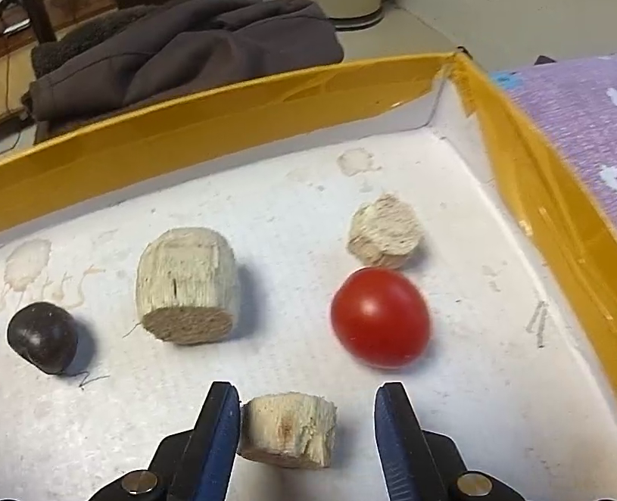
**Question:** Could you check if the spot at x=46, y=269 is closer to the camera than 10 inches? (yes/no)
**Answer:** Yes

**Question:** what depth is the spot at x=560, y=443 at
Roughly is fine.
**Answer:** 5 inches or so.

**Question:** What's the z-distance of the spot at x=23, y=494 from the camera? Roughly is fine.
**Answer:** Estimated at 5 inches.

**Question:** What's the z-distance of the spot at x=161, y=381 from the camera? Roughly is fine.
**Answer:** It's roughly 6 inches from the lens.

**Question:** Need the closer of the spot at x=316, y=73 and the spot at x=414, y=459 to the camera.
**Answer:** Pretty sure it's the spot at x=414, y=459.

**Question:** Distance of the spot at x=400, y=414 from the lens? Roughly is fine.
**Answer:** Estimated at 4 inches.

